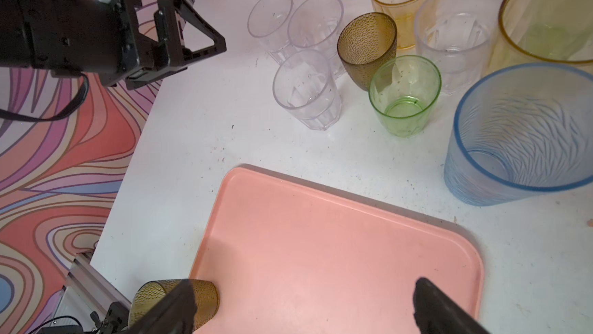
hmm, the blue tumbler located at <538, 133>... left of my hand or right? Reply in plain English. Relative to the end effector, the blue tumbler located at <538, 133> falls on the right.
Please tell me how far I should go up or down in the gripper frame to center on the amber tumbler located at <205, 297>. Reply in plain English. The gripper's vertical error to the amber tumbler located at <205, 297>, expressed in its own frame, is 23cm down.
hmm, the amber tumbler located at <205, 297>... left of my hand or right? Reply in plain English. Relative to the end effector, the amber tumbler located at <205, 297> falls on the left.
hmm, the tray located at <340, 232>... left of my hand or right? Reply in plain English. Relative to the end effector, the tray located at <340, 232> falls on the right.
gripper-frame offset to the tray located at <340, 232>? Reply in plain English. In the end effector's frame, the offset from the fingertips to the tray located at <340, 232> is 6cm right, 13cm down and 17cm forward.
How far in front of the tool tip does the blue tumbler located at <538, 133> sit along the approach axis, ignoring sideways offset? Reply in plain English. Looking down the gripper's axis, the fingertips are behind the blue tumbler located at <538, 133> by 12cm.
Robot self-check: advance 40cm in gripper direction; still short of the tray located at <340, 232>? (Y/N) N
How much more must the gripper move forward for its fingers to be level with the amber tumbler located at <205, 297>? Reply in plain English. Depth-wise, along the approach, the amber tumbler located at <205, 297> lies in front of the fingers by 16cm.
